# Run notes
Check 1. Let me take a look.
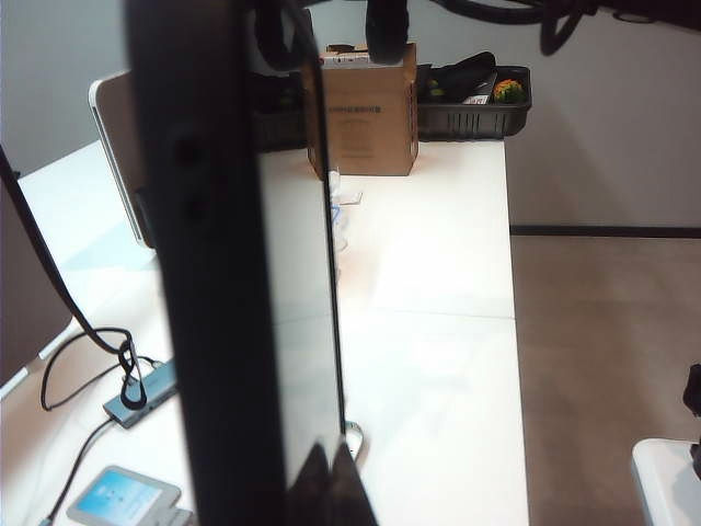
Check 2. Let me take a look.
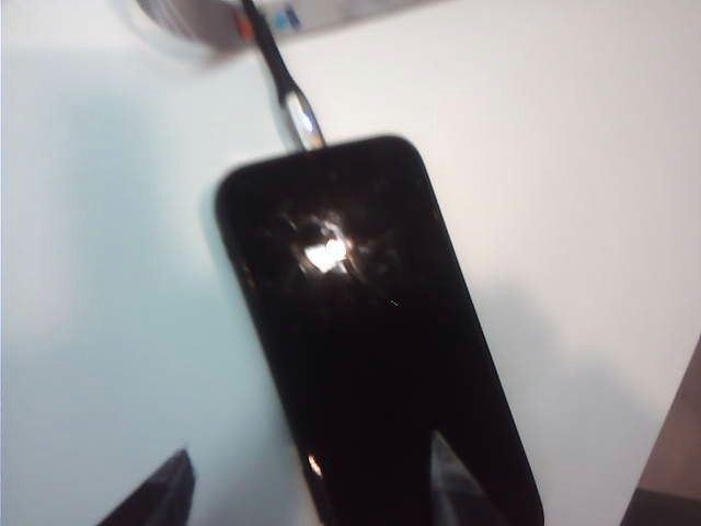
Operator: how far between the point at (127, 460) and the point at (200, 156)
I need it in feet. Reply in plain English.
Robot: The distance separating the point at (127, 460) and the point at (200, 156) is roughly 0.3 feet.
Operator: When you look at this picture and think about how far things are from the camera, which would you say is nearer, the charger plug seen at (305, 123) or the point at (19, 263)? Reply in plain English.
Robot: Measured from the camera, the closer of the charger plug seen at (305, 123) and the point at (19, 263) is the point at (19, 263).
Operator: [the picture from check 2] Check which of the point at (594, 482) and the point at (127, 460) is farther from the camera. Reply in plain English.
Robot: Between the point at (594, 482) and the point at (127, 460), the more distant from the lens is the point at (594, 482).
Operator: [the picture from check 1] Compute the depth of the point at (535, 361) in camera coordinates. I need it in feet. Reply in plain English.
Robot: Relative to the camera, the point at (535, 361) sits at a depth of 5.6 feet.
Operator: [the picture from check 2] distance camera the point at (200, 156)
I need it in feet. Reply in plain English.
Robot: The distance between the lens and the point at (200, 156) is 0.5 feet.
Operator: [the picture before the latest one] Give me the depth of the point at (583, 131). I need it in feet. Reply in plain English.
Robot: The point at (583, 131) appears at a camera distance of 7.0 feet.
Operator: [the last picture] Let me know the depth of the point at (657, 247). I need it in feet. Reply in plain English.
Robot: Looking through the camera, the point at (657, 247) is about 0.8 feet away.
